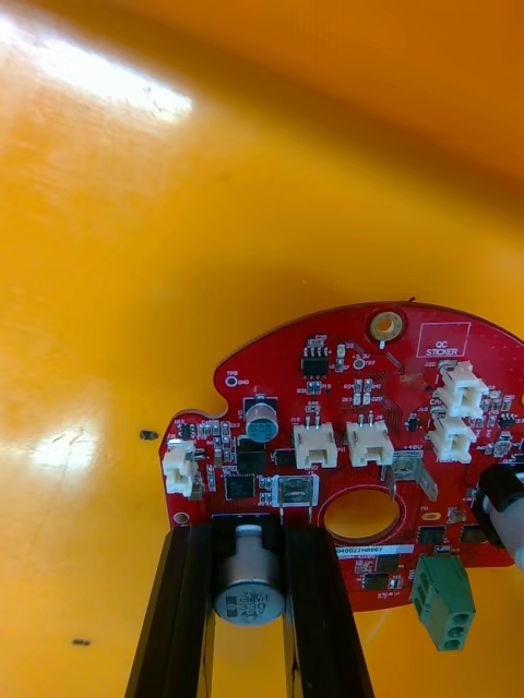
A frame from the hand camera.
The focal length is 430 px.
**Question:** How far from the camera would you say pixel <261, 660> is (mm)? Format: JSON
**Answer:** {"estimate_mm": 152}

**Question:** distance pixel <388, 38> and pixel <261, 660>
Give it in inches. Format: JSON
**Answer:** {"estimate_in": 7}

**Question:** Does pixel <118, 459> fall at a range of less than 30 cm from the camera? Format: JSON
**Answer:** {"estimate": true}

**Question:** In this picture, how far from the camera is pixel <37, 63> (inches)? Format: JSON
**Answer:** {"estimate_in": 3}

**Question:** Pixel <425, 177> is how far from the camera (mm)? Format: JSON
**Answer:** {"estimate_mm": 96}

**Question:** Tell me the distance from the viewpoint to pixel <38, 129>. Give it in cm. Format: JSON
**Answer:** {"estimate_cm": 9}

